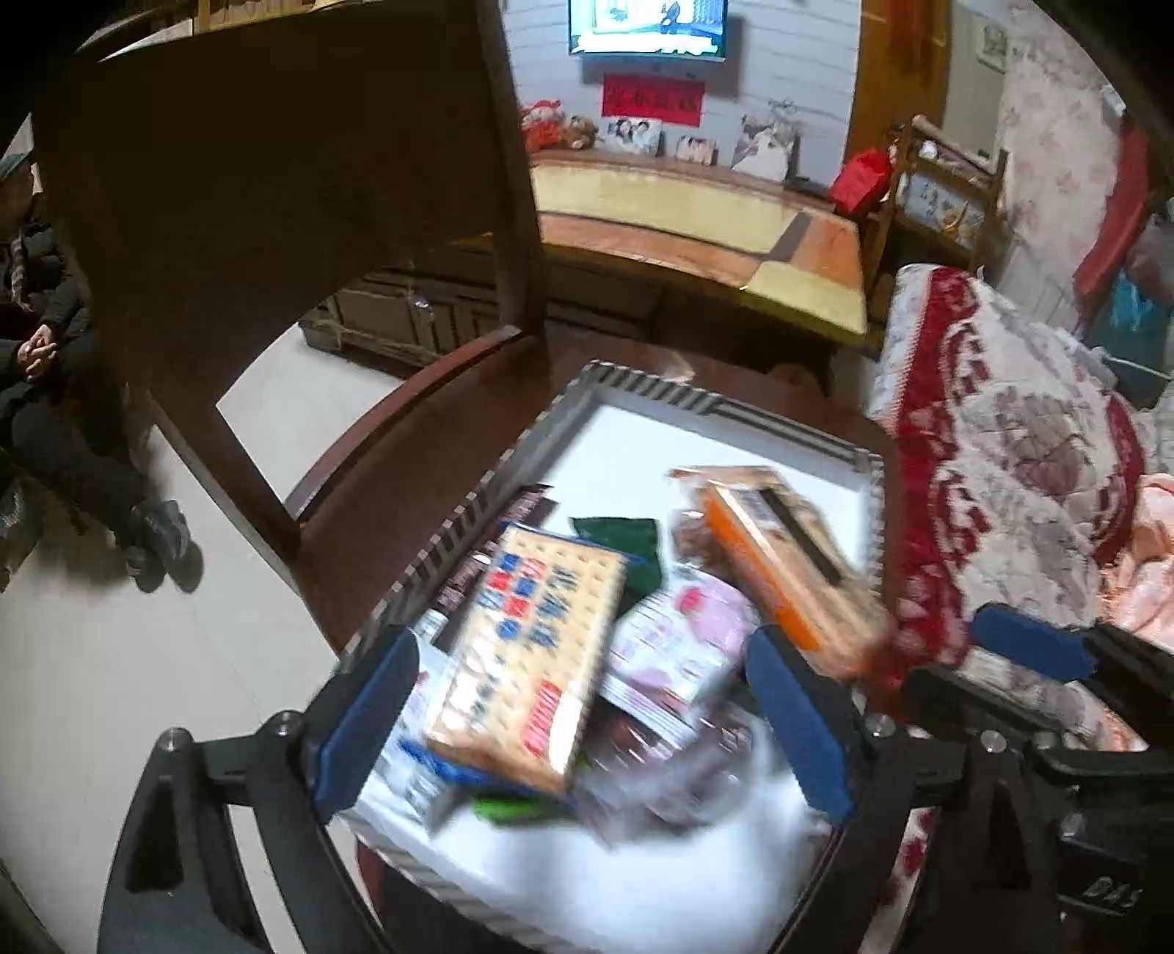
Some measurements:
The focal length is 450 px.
Give a pixel on a pink pack, and its distance along the optical axis in centimetres.
Answer:
<682, 644>, 17.0 cm
Where in the image can you see an orange pack?
Answer:
<791, 566>
I'm about to grab the cracker pack at <528, 652>. How wide is it? I need it in centimetres. Digits only.
Answer:
5.9
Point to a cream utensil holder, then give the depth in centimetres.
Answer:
No cream utensil holder in this image
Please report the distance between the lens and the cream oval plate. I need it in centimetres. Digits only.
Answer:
Cream oval plate not visible
